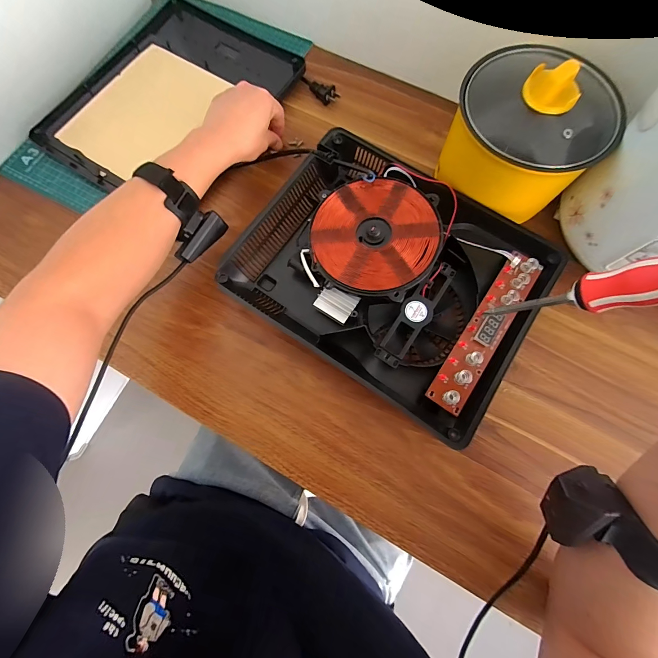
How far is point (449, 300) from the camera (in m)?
0.367
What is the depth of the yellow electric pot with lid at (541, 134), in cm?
39.2
